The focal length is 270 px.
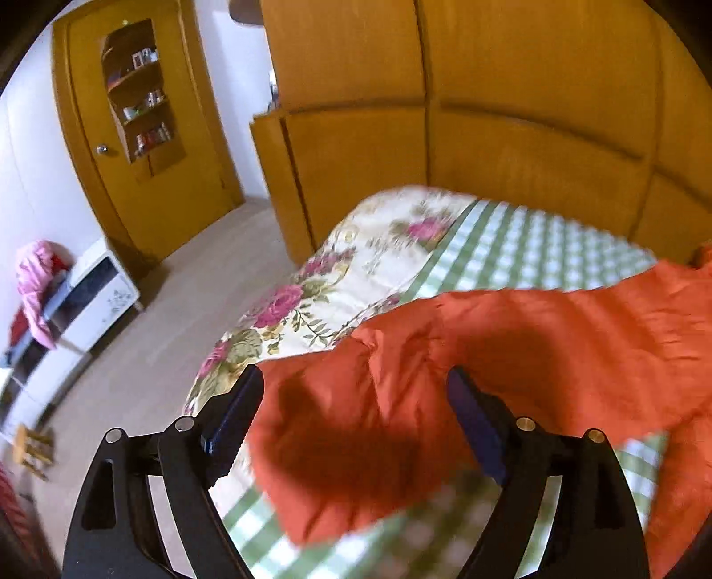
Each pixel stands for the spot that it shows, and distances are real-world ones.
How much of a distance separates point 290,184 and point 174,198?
1.276 m

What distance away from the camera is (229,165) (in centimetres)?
163.2

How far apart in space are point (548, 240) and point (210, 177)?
1959mm

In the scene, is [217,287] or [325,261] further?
[217,287]

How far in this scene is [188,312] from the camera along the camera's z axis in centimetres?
112.6

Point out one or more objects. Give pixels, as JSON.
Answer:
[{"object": "white low cabinet", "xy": [98, 299]}, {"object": "inset glass shelf", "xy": [147, 103]}]

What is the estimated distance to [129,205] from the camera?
1.147m

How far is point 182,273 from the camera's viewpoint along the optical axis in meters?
1.375

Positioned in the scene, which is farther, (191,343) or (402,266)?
(191,343)

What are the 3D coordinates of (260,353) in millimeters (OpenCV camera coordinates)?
(-78, 43, 211)

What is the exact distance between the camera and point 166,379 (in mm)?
884

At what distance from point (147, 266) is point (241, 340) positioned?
1.756 meters

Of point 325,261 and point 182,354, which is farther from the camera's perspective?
point 182,354

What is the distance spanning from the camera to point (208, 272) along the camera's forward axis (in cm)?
132.3

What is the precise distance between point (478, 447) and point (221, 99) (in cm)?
200.8

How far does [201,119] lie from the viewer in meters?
1.267

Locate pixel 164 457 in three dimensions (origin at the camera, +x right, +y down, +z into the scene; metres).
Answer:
(-0.052, 0.043, 0.051)

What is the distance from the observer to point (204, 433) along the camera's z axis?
2.61 inches
